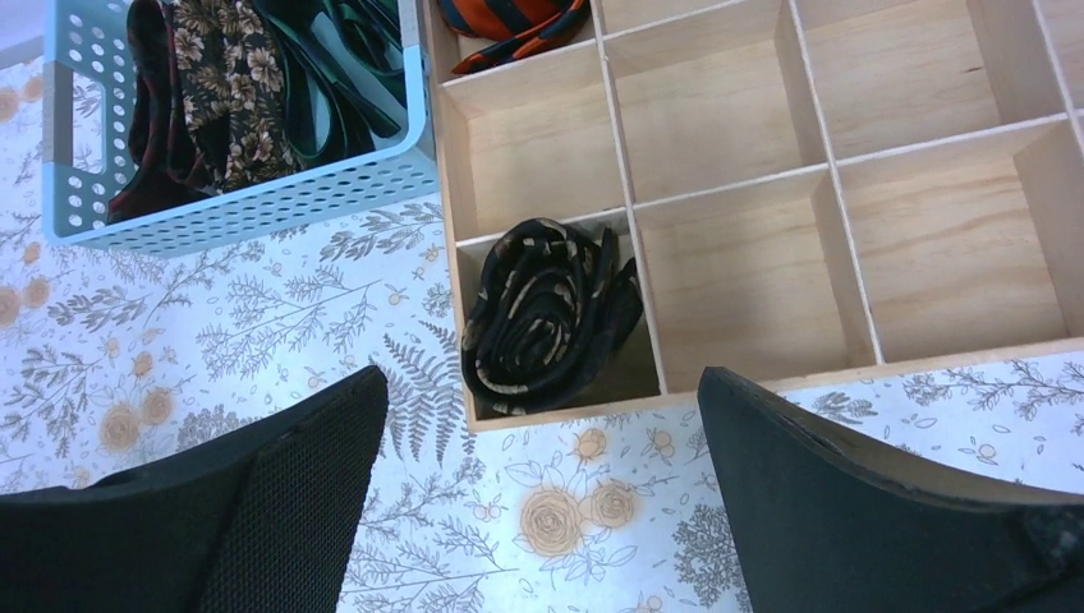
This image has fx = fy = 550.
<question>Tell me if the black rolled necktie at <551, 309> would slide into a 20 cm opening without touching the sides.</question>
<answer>yes</answer>
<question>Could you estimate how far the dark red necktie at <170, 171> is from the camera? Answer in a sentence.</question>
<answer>The camera is 38 cm from the dark red necktie at <170, 171>.</answer>
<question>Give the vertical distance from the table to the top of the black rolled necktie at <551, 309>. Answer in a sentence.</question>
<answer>Its top is 7 cm up.</answer>
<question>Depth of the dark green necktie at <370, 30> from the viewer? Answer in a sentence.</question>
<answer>The dark green necktie at <370, 30> sits about 38 cm away.</answer>
